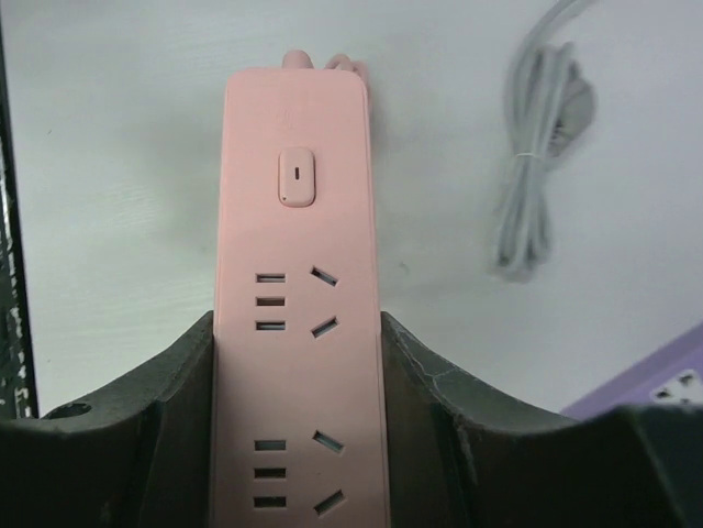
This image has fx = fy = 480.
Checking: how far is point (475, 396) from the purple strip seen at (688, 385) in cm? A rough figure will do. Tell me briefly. Approximately 34 centimeters.
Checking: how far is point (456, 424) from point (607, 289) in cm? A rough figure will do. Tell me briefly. Approximately 36 centimeters.
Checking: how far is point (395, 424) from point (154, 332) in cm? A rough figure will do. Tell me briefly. Approximately 31 centimeters.
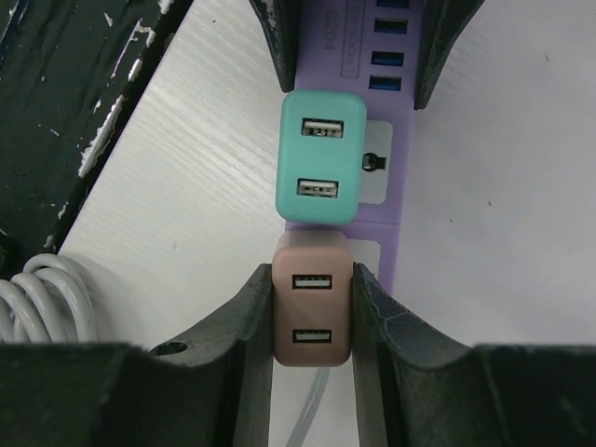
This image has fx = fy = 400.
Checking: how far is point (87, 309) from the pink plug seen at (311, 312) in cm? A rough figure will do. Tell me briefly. Approximately 14 centimeters.
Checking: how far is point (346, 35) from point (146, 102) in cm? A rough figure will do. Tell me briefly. Approximately 10 centimeters.
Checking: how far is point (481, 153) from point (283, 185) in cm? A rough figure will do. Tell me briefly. Approximately 12 centimeters.
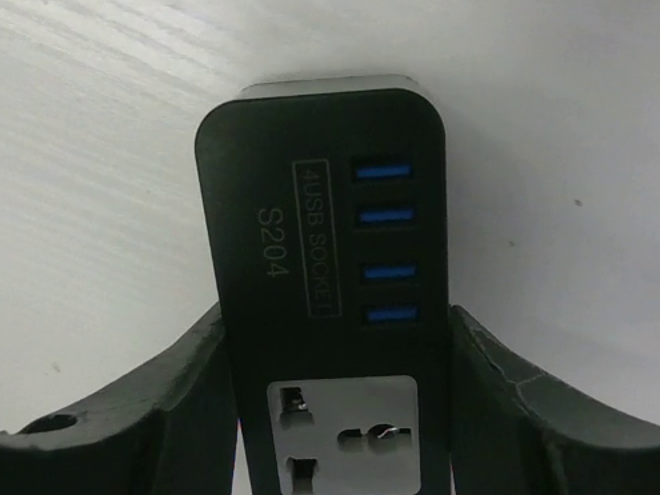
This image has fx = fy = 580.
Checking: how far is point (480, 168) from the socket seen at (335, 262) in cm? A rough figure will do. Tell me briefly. Approximately 5 centimeters.
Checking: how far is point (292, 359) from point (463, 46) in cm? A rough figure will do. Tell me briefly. Approximately 8 centimeters.
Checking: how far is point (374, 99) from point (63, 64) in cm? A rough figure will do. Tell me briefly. Approximately 8 centimeters.
